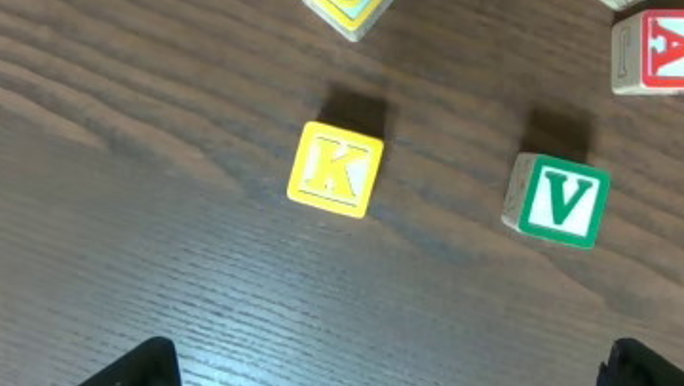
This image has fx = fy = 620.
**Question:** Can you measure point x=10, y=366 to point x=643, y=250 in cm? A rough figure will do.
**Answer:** 27 centimetres.

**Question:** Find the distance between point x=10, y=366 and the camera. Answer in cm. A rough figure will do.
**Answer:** 27 centimetres.

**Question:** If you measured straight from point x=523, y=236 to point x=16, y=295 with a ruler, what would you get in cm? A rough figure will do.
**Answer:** 21 centimetres.

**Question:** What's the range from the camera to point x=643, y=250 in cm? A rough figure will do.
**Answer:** 25 centimetres.

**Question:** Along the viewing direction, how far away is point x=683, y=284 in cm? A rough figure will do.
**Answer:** 26 centimetres.

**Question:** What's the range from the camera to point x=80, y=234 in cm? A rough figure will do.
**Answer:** 27 centimetres.

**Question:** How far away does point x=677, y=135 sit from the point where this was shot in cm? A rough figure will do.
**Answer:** 25 centimetres.

